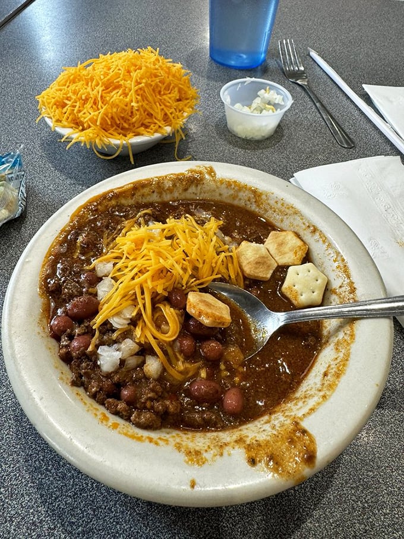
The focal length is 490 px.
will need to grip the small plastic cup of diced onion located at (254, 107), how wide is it 5.6 centimetres
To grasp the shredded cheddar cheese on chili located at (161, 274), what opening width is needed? 8.0 centimetres
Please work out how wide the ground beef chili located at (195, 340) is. 14.9 centimetres
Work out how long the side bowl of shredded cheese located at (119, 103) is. 11.9 centimetres
